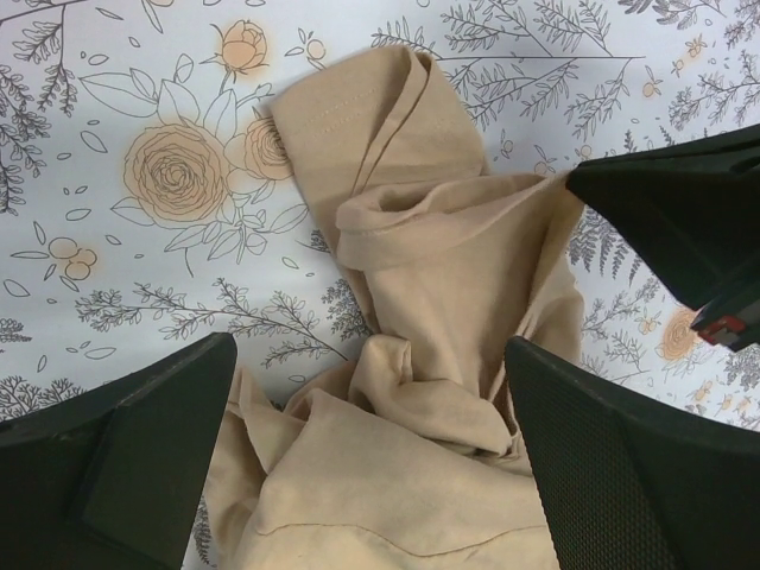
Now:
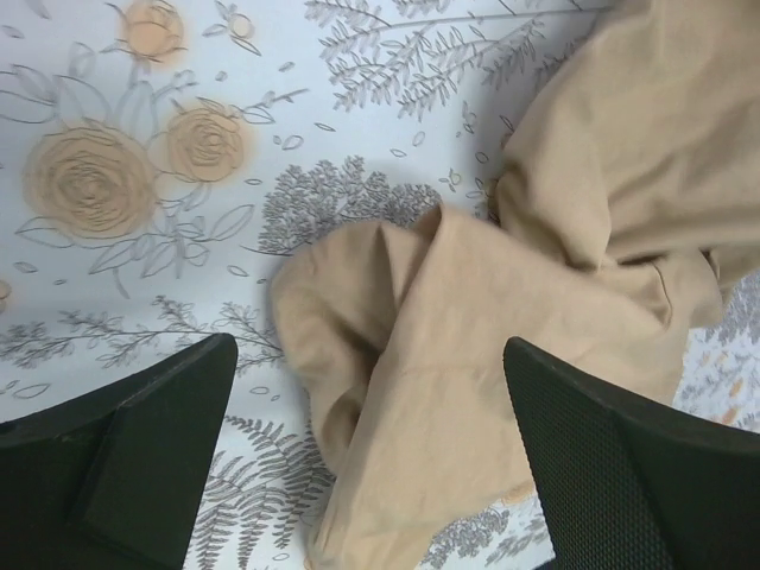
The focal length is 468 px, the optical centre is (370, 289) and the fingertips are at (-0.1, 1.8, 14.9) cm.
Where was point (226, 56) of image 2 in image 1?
[300, 73]
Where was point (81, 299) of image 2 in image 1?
[154, 274]
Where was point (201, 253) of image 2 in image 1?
[260, 243]
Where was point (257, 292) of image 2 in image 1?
[304, 285]
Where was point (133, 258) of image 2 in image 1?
[202, 241]
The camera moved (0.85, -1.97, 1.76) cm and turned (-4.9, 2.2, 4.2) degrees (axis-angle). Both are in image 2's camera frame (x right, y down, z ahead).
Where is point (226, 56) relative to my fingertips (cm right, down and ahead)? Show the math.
In image 1: (300, 73)
Lens distortion: small
Corrected for the turn = (300, 73) rotated by (4.9, -2.2, -4.2) degrees = (260, 27)
Disparity in x = 260 - 226 = 34 px
Pixels from centre = 260 - 370 = -110 px
Depth = (focal length · move right - pixels from centre · move ahead) / disparity = (468 · 0.85 - (-110) · 1.76) / 34 = (397.8 - (-193.6)) / 34 = 591.4 / 34 = 17.4 cm
Right of the camera = (x - centre x) · depth / focal length = (226 - 370) · 17.4 / 468 = -5.4 cm
Down from the camera = (y - centre y) · depth / focal length = (56 - 289) · 17.4 / 468 = -8.7 cm
From the fingertips = (right, down, depth) - fingertips = (-5.4, -8.7, 17.4) - (-0.1, 1.8, 14.9) = (-5.3, -10.5, 2.5) cm
Would closing now pinch that exact spot? no
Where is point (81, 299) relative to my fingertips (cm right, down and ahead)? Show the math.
In image 1: (154, 274)
Lens distortion: small
Corrected for the turn = (154, 274) rotated by (4.9, -2.2, -4.2) degrees = (129, 250)
Disparity in y = 250 - 299 = -49 px
Pixels from centre = 250 - 289 = -39 px
Depth = (focal length · move down - pixels from centre · move ahead) / disparity = (468 · (-1.97) - (-39) · 1.76) / (-49) = (-921.96 - (-68.64)) / (-49) = -853.32 / (-49) = 17.4 cm
Right of the camera ≈ -10.9 cm
Down from the camera ≈ 0.4 cm
From the fingertips = (right, down, depth) - fingertips = (-10.9, 0.4, 17.4) - (-0.1, 1.8, 14.9) = (-10.8, -1.4, 2.5) cm
Would closing now pinch that exact spot? no
